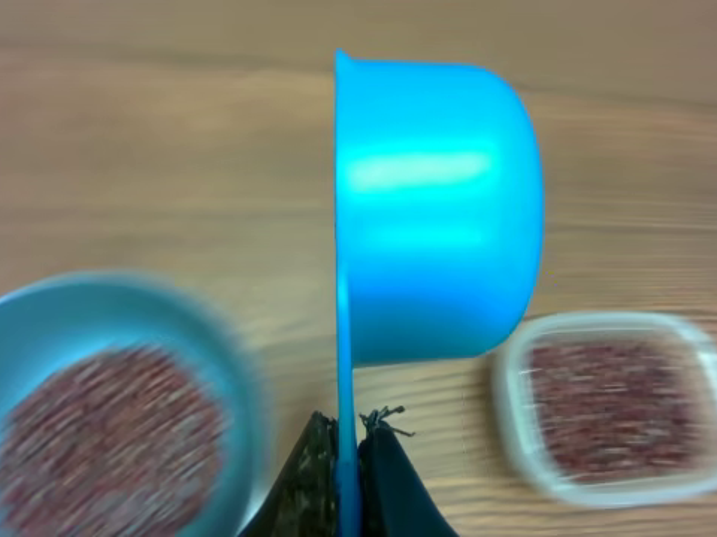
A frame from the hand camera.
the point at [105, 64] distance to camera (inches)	16.7
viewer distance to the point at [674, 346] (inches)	13.7
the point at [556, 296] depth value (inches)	16.2
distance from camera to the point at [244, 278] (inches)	14.5
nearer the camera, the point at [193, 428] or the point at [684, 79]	point at [193, 428]
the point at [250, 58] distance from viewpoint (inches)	18.0
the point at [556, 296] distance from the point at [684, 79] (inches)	13.9
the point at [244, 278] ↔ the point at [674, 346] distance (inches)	12.6
